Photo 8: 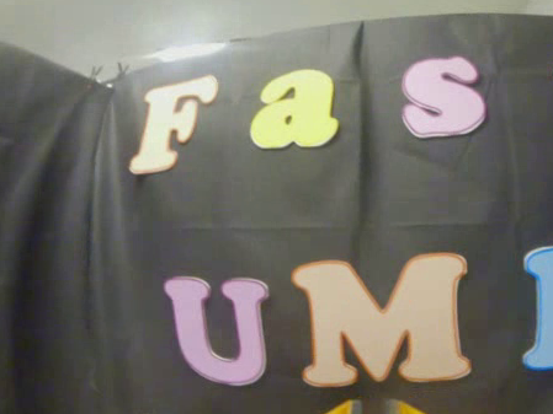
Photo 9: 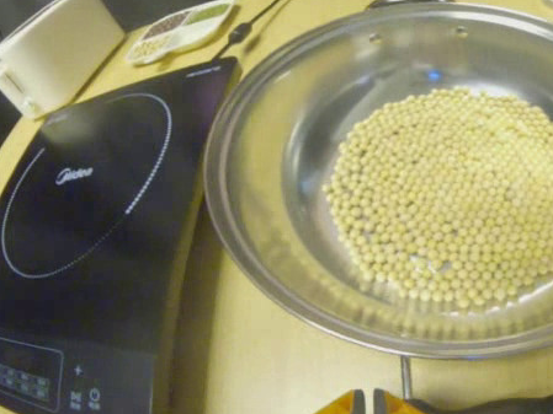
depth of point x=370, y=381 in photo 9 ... 18.9 centimetres
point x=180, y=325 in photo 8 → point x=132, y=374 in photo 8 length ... 25.2 centimetres
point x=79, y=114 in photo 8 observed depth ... 119.2 centimetres
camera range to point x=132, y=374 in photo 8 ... 95.6 centimetres
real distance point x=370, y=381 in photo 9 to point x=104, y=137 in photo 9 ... 30.5 centimetres
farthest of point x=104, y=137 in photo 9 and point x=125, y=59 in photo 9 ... Point x=125, y=59 in photo 9
